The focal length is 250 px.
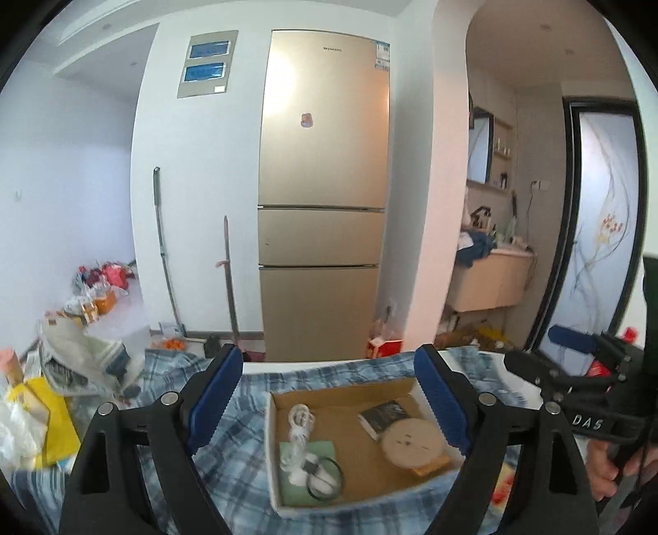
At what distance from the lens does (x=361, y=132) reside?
2.961 feet

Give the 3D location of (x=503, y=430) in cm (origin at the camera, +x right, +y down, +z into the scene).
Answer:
(5.8, 5.0, 5.7)

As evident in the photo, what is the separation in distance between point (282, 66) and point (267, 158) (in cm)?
41.3

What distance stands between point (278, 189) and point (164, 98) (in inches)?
45.22

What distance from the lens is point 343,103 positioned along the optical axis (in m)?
0.844

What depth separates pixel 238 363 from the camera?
110 mm

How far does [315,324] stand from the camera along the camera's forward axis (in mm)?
1172

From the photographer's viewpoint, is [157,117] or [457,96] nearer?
[457,96]

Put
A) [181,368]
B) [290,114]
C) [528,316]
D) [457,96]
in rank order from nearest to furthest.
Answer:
1. [181,368]
2. [290,114]
3. [457,96]
4. [528,316]

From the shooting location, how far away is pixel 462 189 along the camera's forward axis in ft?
3.737

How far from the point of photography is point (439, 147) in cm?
104.2

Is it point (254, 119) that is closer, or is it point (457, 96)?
point (457, 96)

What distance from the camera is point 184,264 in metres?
1.447

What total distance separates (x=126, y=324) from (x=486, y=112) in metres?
3.407

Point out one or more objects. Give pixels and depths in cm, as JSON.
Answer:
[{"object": "cardboard box", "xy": [349, 436], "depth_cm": 30.8}]

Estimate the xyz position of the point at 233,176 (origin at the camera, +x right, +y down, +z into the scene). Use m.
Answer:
(-0.560, -0.594, 1.324)

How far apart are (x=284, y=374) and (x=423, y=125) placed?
129.7cm

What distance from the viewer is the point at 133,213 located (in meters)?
1.251
